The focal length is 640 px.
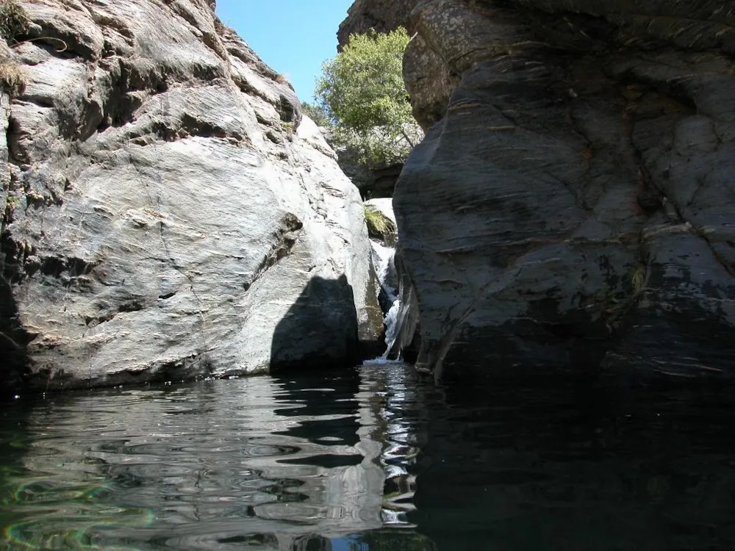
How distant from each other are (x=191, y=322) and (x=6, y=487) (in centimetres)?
657

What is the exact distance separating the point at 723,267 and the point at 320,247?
7340 mm

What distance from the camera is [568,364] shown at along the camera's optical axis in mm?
7633

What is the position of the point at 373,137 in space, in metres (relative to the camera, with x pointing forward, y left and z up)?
(29.25, -0.25, 6.31)

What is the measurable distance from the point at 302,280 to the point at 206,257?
2.15 meters

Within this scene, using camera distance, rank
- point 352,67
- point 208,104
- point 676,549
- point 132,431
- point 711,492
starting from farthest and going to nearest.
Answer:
1. point 352,67
2. point 208,104
3. point 132,431
4. point 711,492
5. point 676,549

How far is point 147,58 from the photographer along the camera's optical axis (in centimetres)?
1025

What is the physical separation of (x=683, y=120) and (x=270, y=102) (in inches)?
349

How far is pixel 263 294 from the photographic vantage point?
1087 centimetres

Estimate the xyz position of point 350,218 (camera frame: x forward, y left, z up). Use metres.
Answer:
(14.32, 0.39, 1.28)

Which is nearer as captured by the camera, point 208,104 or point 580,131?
point 580,131

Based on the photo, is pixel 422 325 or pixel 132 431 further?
pixel 422 325

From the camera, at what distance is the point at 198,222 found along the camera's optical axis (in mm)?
10070

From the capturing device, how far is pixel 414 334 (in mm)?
11875

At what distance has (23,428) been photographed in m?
5.01

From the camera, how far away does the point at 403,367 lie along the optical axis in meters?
11.1

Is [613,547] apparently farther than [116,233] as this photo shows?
No

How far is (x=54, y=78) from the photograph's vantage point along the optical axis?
27.2ft

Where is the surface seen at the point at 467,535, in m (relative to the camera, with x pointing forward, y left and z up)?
(2.44, -0.38, -0.99)

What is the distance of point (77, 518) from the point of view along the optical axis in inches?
104

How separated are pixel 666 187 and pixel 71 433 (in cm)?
673

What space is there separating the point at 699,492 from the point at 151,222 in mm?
8233

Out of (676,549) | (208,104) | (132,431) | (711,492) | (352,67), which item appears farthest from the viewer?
(352,67)
